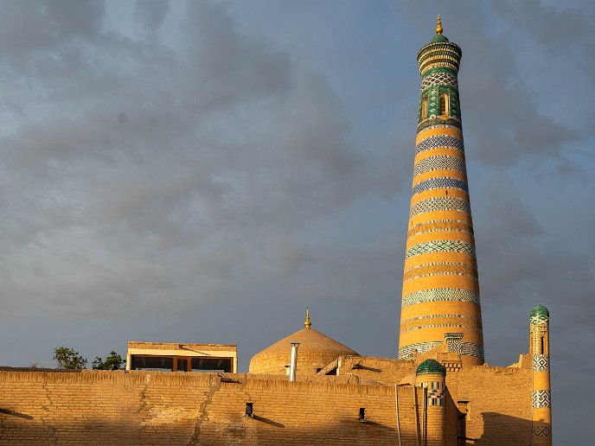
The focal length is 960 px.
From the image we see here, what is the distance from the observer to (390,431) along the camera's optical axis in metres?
18.7

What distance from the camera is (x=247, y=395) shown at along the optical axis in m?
18.3

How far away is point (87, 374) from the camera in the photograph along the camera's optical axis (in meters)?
18.0

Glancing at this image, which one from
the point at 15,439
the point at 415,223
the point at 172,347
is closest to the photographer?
the point at 15,439

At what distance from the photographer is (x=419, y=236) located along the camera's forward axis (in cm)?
3374

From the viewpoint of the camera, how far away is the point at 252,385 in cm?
1832

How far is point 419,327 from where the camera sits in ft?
107

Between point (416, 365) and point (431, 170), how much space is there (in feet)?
26.0

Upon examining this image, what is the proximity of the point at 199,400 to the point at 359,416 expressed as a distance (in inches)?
123

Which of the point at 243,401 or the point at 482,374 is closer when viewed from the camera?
the point at 243,401

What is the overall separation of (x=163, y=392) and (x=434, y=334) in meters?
15.8

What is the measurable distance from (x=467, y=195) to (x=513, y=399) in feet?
27.1

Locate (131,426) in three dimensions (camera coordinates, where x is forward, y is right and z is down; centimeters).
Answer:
(1771, -309, 378)

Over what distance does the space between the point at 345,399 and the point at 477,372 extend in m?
11.2

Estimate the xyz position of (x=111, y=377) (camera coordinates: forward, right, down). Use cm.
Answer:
(1804, -351, 292)

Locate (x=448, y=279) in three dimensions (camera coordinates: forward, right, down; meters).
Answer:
(32.69, 5.15, 1.93)

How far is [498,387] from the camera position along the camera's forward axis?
94.1 feet

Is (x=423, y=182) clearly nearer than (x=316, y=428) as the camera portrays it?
No

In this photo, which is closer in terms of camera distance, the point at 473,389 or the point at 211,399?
the point at 211,399

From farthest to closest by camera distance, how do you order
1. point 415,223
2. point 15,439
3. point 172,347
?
point 415,223 → point 172,347 → point 15,439

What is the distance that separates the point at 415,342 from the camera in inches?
1278

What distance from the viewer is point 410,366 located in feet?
95.5

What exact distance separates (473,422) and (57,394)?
47.8ft
